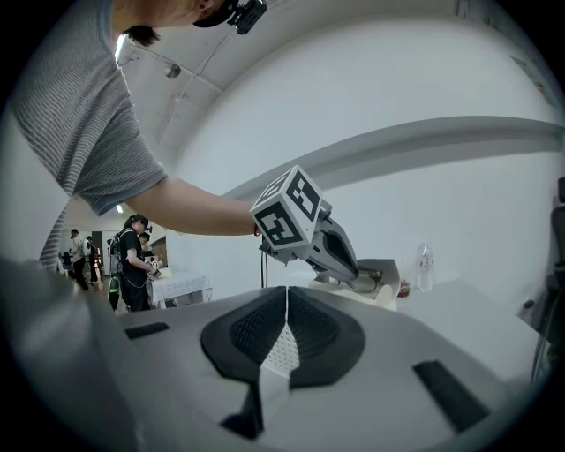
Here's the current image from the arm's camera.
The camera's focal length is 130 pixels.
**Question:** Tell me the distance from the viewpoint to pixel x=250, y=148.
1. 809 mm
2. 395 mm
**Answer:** 1

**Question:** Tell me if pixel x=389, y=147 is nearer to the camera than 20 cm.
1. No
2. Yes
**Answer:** 1

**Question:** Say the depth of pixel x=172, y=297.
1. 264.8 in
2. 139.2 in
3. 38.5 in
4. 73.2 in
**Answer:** 3

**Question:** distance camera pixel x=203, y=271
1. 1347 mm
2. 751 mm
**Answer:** 1

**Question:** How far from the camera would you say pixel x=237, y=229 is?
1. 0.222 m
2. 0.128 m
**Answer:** 1

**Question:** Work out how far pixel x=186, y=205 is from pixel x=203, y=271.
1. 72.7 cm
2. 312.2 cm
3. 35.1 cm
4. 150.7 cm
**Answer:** 4

